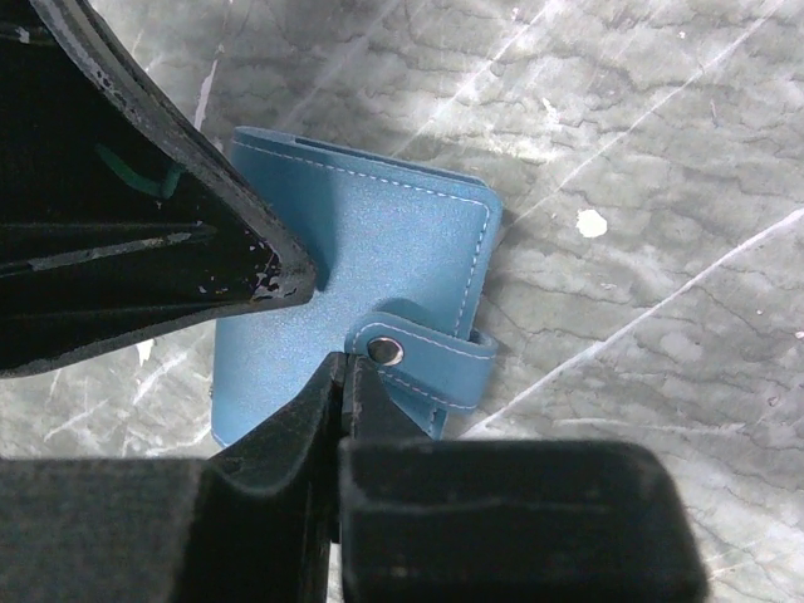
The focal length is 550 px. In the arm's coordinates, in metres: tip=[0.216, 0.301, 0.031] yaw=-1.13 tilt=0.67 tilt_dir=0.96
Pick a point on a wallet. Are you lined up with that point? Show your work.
Wallet: pixel (393, 220)
Where the gripper would land, going straight down: (380, 337)
Error right in the image ~ 0.010 m
Error up in the image ~ 0.040 m
Image right, in the arm's axes = (cos(yaw), sin(yaw)) = (cos(-1.13), sin(-1.13)) = (0.427, -0.904)
Image up, in the arm's axes = (-sin(yaw), cos(yaw)) = (0.904, 0.427)
Move = error right * image right + error up * image up = 0.010 * (0.427, -0.904) + 0.040 * (0.904, 0.427) = (0.040, 0.008) m
New position = tip + move = (0.216, 0.301) + (0.040, 0.008) = (0.256, 0.309) m
Length of the move = sqrt(0.040**2 + 0.008**2) = 0.041 m
Lined up (within 0.02 m)? 0.041 >= 0.02, so no
